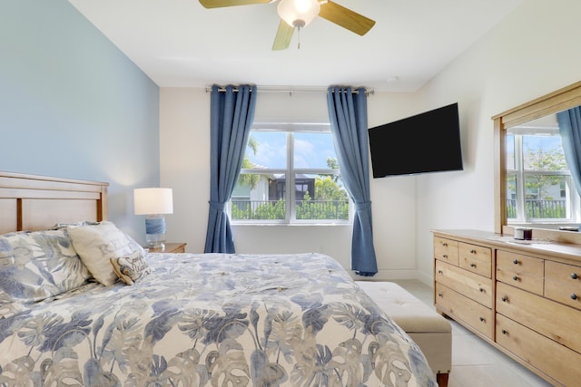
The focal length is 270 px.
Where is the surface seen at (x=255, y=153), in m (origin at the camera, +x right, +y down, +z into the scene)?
(-0.50, -0.57, 3.91)

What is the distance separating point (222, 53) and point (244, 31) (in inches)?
18.2

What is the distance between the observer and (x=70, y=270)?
1.43 metres

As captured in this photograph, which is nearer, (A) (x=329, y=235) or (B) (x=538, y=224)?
(B) (x=538, y=224)

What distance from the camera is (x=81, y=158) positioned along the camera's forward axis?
222cm

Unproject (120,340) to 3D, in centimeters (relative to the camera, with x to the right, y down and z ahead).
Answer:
(-63, 55, 102)

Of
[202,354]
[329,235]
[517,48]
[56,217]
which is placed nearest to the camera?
[202,354]

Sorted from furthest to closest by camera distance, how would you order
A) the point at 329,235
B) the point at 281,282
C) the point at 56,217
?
the point at 329,235, the point at 56,217, the point at 281,282

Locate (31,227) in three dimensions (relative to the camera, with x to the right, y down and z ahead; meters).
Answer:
(-1.61, 0.21, 1.70)

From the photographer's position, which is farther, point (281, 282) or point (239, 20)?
point (239, 20)

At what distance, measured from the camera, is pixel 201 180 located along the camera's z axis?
12.3ft

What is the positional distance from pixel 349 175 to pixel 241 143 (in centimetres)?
151

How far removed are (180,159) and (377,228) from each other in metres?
2.89

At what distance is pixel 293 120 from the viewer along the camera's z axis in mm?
3811

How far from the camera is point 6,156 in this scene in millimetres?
1635

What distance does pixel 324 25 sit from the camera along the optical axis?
242 centimetres

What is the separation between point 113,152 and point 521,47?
12.1 ft

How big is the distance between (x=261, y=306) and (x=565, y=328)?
168 centimetres

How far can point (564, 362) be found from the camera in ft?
4.92

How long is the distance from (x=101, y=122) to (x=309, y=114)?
7.94ft

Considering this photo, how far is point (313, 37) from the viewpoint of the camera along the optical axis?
259 cm

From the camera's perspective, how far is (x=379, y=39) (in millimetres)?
2604

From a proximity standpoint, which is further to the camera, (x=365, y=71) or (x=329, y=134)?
(x=329, y=134)
